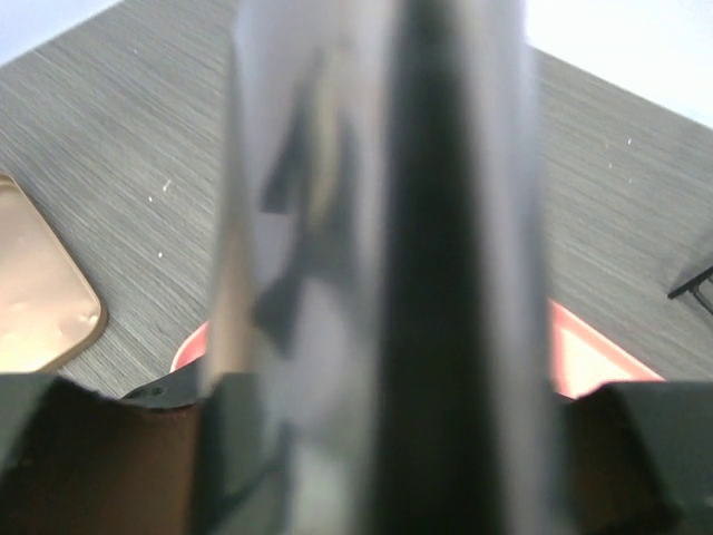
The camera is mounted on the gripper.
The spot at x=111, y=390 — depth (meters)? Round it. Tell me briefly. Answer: The spot at x=111, y=390 lies at roughly 0.28 meters from the camera.
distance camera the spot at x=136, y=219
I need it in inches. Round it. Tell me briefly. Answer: The spot at x=136, y=219 sits 14 inches from the camera.
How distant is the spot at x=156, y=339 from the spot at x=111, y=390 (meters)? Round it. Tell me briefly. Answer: Between the spot at x=111, y=390 and the spot at x=156, y=339, the distance is 0.04 meters.
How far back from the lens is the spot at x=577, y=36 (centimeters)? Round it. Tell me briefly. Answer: The depth of the spot at x=577, y=36 is 46 centimeters.
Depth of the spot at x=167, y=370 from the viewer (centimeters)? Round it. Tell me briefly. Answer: The spot at x=167, y=370 sits 29 centimeters from the camera.
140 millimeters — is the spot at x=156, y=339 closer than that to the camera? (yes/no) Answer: No
